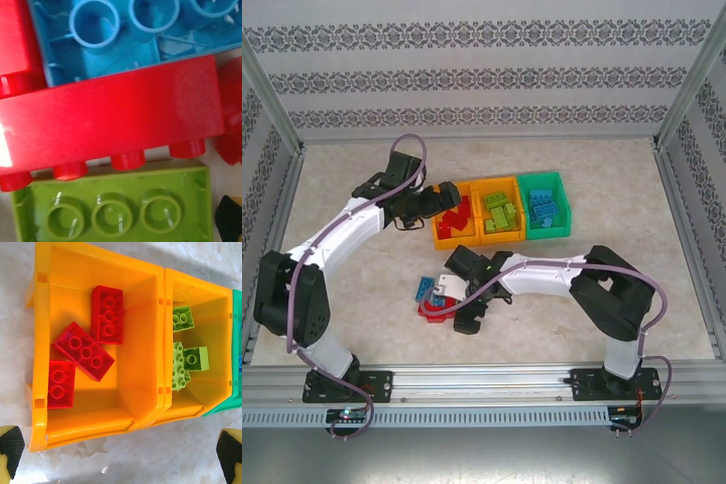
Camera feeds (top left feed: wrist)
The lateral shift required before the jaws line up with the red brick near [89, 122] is 0.2 cm to the left.
